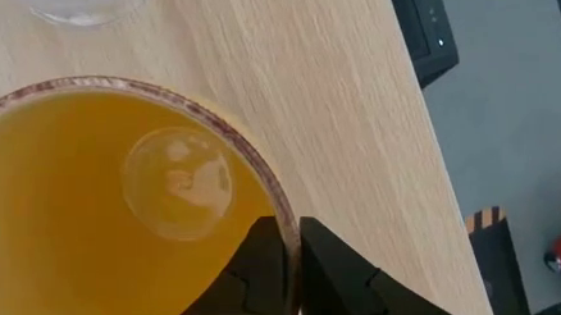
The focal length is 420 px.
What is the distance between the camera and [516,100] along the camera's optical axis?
4.433 ft

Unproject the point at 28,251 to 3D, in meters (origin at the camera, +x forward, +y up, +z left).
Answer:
(0.116, -0.027, 0.073)

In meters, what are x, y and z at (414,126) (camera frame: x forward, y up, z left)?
(0.217, 0.016, -0.068)

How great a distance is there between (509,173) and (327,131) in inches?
53.51

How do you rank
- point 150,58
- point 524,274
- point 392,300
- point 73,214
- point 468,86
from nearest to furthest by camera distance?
point 392,300 → point 73,214 → point 150,58 → point 468,86 → point 524,274

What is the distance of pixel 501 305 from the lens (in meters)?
1.417

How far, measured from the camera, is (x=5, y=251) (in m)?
0.110

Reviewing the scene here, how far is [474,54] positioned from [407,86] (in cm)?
123.4

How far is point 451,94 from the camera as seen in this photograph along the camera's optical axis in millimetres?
1295

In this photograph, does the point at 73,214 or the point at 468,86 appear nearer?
the point at 73,214

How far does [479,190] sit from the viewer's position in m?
1.353

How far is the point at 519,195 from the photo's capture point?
54.59 inches

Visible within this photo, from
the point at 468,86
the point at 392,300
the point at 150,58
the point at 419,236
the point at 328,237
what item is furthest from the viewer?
the point at 468,86

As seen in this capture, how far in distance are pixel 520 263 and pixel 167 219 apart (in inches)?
61.02

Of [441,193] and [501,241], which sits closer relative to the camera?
[441,193]

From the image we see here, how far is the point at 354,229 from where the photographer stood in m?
0.215

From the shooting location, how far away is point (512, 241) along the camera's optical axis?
139.8 centimetres

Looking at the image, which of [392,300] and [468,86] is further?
[468,86]

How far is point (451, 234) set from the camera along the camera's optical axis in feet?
0.722

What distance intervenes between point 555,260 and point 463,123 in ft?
1.891

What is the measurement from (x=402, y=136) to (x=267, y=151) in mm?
70

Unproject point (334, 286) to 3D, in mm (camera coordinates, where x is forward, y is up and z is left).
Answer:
(71, -22, -9)

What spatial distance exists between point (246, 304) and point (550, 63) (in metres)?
1.590
